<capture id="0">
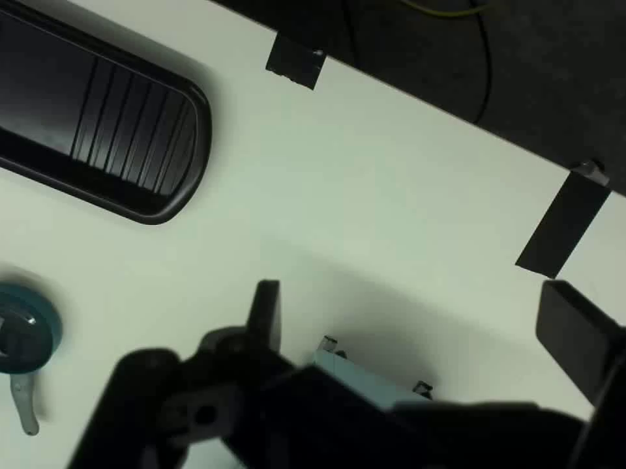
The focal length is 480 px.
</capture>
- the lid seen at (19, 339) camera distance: 54 centimeters
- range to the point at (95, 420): 9 centimeters
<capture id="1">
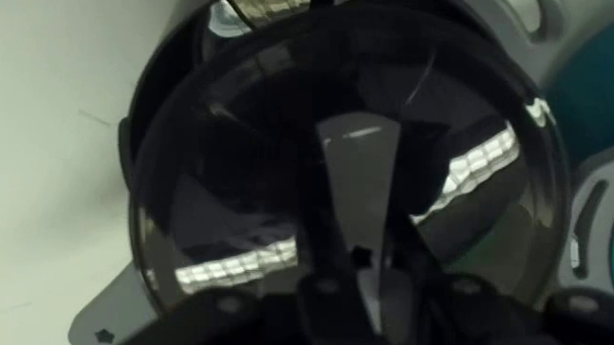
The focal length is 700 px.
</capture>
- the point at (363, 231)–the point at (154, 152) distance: 6 centimeters
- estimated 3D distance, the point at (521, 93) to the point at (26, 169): 20 centimeters
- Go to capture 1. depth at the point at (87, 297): 32 centimeters
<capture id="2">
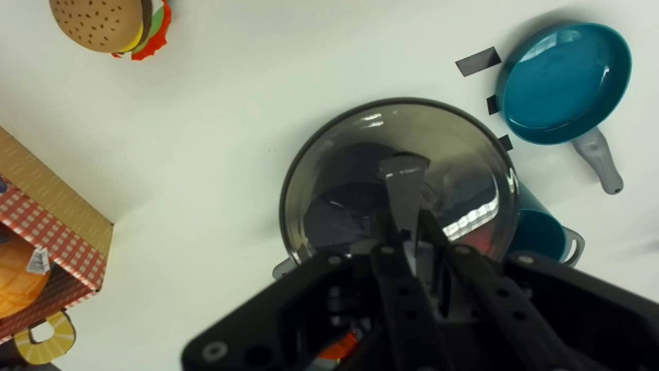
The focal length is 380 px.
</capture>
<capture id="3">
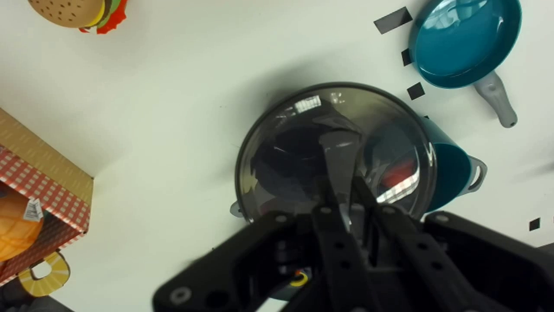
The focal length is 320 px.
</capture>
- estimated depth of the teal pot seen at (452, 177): 41 centimeters
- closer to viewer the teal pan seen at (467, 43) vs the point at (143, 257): the teal pan seen at (467, 43)
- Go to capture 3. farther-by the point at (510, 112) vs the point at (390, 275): 31 centimeters
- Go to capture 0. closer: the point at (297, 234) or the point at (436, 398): the point at (297, 234)
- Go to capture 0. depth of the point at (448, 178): 49 centimeters
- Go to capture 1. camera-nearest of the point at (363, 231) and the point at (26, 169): the point at (363, 231)
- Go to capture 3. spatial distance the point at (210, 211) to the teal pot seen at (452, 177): 35 centimeters
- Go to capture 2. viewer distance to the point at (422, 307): 9 centimeters
